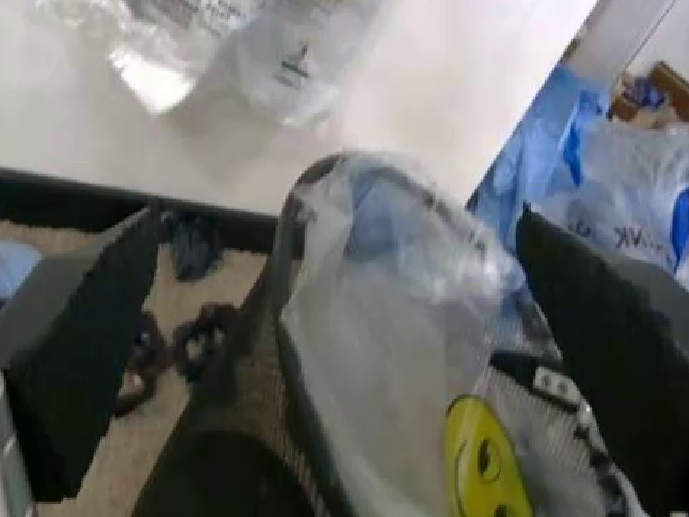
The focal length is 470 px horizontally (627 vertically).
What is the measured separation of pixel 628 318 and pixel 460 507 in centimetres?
27.3

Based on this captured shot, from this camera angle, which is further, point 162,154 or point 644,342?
point 162,154

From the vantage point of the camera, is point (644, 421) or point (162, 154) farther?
point (162, 154)

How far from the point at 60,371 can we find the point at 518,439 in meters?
0.31

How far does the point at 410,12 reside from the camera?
1.800 feet

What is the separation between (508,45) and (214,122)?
40.9 cm

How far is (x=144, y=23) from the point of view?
1.153ft

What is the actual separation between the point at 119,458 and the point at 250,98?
0.27 metres

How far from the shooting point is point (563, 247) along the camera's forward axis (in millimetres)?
112

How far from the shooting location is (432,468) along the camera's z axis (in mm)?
339

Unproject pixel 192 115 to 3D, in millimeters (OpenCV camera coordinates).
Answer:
(-167, -118, 499)

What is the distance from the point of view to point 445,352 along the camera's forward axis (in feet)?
1.15

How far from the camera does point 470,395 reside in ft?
1.16

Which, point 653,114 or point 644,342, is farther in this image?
point 653,114

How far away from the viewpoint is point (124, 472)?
40.8cm

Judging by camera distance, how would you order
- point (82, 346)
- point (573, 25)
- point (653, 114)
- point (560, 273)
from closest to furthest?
point (82, 346)
point (560, 273)
point (573, 25)
point (653, 114)

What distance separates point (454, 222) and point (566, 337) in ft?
0.74

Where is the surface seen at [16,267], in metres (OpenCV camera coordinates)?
(-0.318, 0.007, 0.428)

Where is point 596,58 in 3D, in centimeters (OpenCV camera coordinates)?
(135.1, -81.2, 263.5)

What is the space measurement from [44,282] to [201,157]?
0.47 meters

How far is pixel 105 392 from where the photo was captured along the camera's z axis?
0.312 ft

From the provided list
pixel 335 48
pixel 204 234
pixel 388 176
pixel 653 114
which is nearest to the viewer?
pixel 388 176

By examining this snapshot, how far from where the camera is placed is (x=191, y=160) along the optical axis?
532 millimetres
